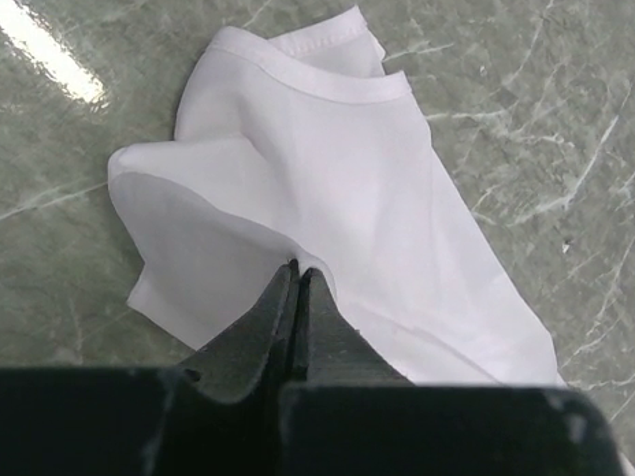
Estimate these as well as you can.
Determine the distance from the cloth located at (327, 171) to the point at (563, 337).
Roughly 29.9 centimetres in a straight line.

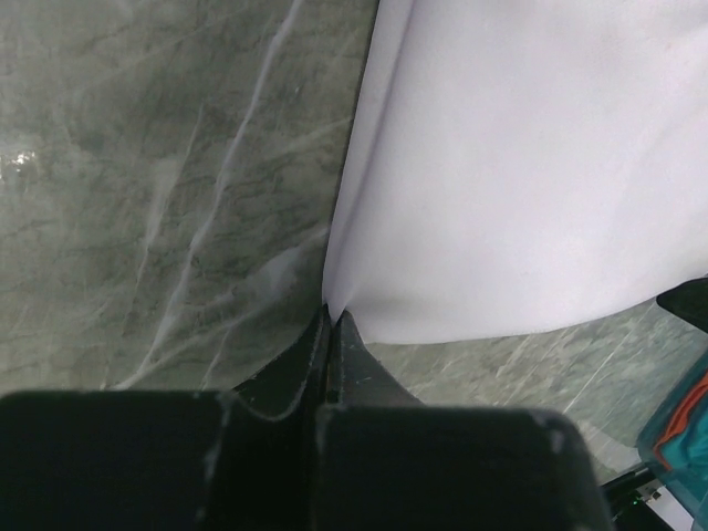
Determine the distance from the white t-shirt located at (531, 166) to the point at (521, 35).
Roughly 4.4 centimetres in a straight line.

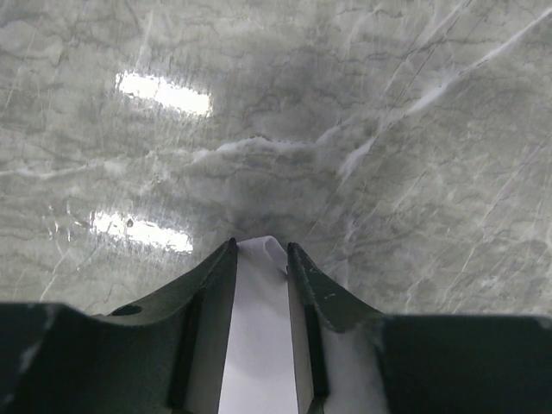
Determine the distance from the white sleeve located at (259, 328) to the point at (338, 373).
Roughly 12.5 centimetres in a straight line.

